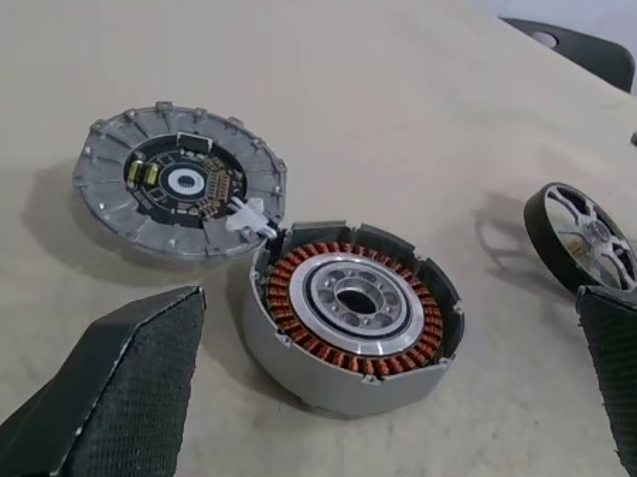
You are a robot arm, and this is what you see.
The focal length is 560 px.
Prompt: Tell me how far into the scene point x=268, y=436 sits, measured from the camera. [inches] Use a full sentence.
Response: Judging by eye, point x=268, y=436 is 7.8 inches from the camera.

Prompt: camera to point x=333, y=422 distance pls
[inches] Use a full sentence.
Response: The camera is separated from point x=333, y=422 by 8.2 inches.

Prompt: Camera-wise, point x=173, y=306 or the housing @ x=357, y=313, which is closer? Use a full sentence.
Response: Out of point x=173, y=306 and the housing @ x=357, y=313, closest to the camera is point x=173, y=306.

Prompt: depth of point x=27, y=244
[inches] Use a full sentence.
Response: The image puts point x=27, y=244 at a depth of 9.4 inches.

Prompt: Estimate how far from the lens point x=490, y=404 is. [inches] Use a full sentence.
Response: The image puts point x=490, y=404 at a depth of 9.2 inches.

Prompt: Is point x=180, y=245 nearer than 4 inches to the camera or not?
Response: No.

Prompt: I'd like the distance from the camera to point x=292, y=384. [inches] Use a full sentence.
Response: The camera sees point x=292, y=384 at a depth of 7.9 inches.

